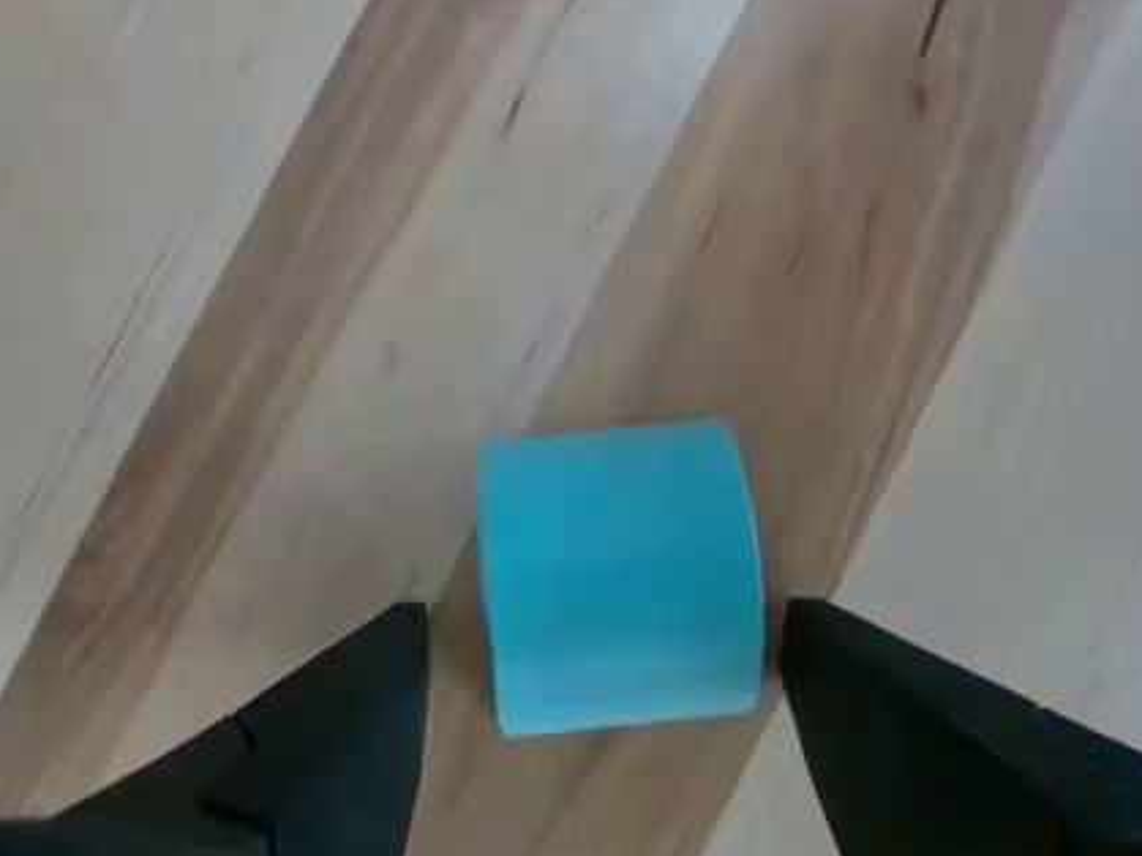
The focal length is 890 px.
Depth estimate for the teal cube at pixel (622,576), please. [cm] Its depth is about 9.6 cm.
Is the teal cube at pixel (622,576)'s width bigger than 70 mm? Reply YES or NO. NO
